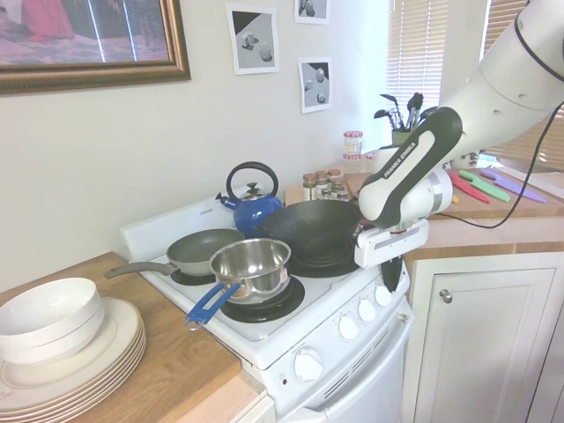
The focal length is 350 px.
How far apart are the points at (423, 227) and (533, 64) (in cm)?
46.1
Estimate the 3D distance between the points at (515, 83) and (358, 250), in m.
0.426
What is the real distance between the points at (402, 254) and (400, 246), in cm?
3.1
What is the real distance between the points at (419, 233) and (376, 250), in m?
0.129
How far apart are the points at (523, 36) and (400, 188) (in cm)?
24.4
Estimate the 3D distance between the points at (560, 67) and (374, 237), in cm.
42.9
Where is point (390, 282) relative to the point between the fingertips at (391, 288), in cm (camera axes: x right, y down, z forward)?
-1.0, -2.0, -2.4
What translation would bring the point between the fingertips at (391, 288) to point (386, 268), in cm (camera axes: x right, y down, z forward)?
-2.3, -5.4, -3.5
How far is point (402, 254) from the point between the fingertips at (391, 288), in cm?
9.3
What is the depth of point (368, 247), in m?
0.733
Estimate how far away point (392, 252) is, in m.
0.774
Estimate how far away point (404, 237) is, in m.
0.784
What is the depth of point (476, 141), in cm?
47.0
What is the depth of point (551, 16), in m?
0.363
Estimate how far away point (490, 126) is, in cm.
45.2
